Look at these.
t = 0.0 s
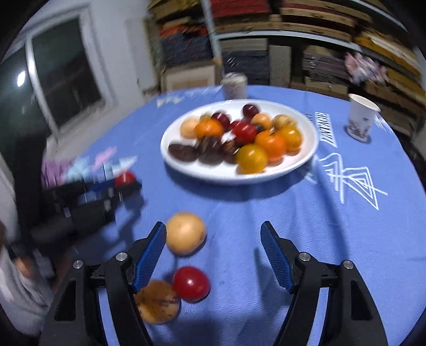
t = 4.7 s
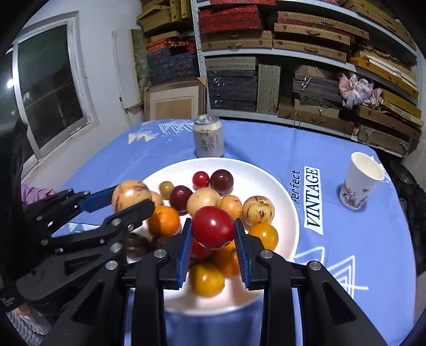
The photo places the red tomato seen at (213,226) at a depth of 10.4 centimetres.
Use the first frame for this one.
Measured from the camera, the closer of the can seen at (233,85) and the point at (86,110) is the can seen at (233,85).
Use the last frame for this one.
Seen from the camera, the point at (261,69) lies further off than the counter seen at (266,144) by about 56.5 centimetres.
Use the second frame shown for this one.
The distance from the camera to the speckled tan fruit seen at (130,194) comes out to 13.7 centimetres.
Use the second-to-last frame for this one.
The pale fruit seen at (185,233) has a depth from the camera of 14.7 centimetres.
